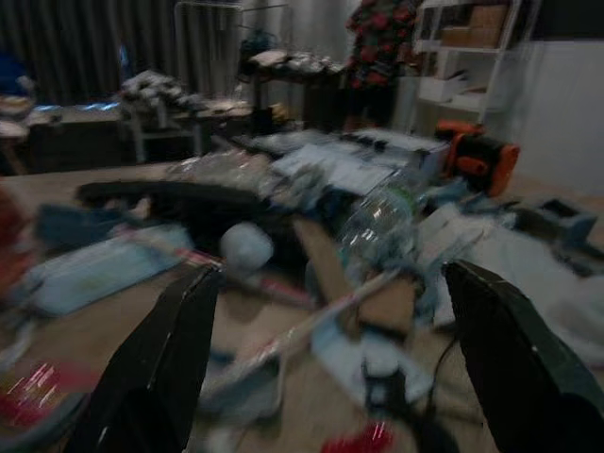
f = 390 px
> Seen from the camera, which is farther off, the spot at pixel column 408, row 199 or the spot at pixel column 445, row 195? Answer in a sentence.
The spot at pixel column 445, row 195 lies farther out.
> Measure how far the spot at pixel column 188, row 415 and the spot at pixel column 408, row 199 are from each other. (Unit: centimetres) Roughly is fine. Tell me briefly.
Looks like 36cm.
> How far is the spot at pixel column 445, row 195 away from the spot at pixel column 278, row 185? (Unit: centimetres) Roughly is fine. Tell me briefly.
approx 22cm
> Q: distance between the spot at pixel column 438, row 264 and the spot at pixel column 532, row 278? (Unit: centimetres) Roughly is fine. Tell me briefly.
Best guess: 8cm.
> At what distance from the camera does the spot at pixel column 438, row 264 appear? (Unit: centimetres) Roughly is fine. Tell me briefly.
Depth: 34cm.
